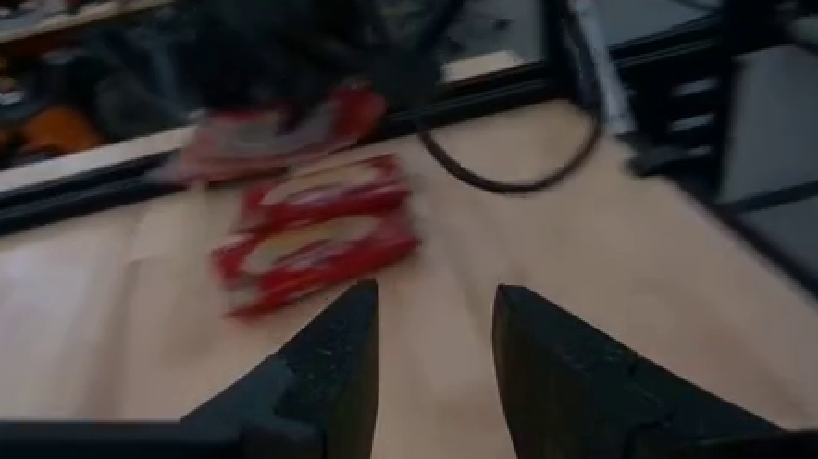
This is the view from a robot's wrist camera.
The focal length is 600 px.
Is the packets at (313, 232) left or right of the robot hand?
Left.
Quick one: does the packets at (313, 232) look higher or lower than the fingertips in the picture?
Higher.
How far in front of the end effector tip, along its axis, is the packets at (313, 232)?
Roughly 37.6 centimeters.
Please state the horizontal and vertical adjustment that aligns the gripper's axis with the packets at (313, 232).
Left: 7.7 centimeters and down: 13.7 centimeters.
